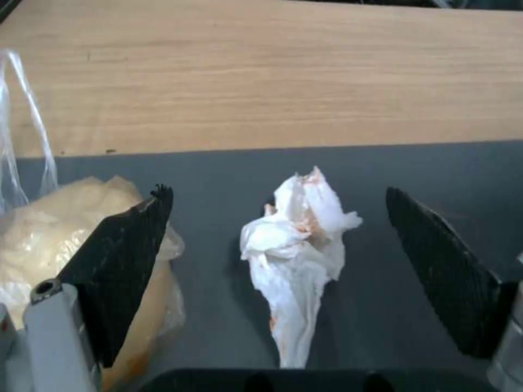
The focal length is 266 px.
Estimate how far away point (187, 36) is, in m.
0.315
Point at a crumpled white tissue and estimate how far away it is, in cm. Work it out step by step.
Location: (296, 245)
Endpoints: (240, 244), (331, 279)
Size in the image = √((331 − 240)² + (279 − 244)²) = 97 px
Actual size ≈ 5.4 cm
Distance from the camera = focal length × actual size / size in the image = 266 × 5.4 / 97 = 14.8 cm
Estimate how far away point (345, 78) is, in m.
0.299
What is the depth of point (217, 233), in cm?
17.3
